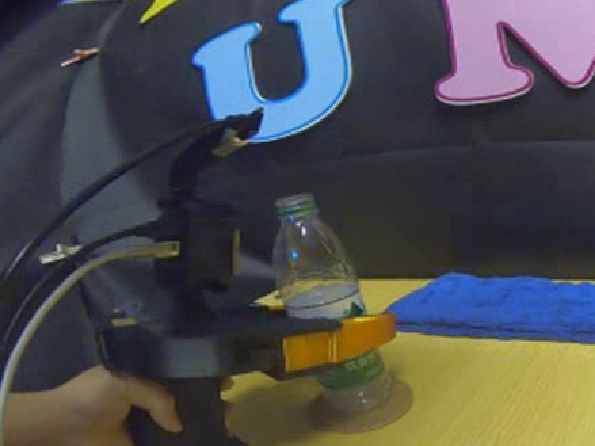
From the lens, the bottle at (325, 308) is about 12.7 inches away.
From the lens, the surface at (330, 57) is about 24.9 inches away.
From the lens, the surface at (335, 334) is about 11.6 inches away.
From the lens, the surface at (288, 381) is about 19.1 inches away.
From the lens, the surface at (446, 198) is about 24.6 inches away.
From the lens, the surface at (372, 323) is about 12.5 inches away.
